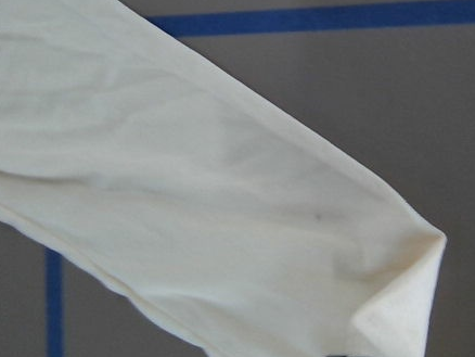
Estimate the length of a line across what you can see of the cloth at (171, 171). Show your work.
True size ≈ 11.6 cm
Edge pixels: (100, 280), (232, 78)
Apparent size = √((232 − 100)² + (280 − 78)²) = 241 px
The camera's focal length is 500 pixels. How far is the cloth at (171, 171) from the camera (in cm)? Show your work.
Depth = focal length × true size ÷ apparent size = 500 × 11.6 ÷ 241 = 24.1 cm
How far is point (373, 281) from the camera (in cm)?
20.3
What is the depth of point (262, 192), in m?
0.217
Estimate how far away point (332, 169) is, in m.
0.210
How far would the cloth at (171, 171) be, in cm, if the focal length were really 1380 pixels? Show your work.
Depth = focal length × true size ÷ apparent size = 1380 × 11.6 ÷ 241 = 66.4 cm
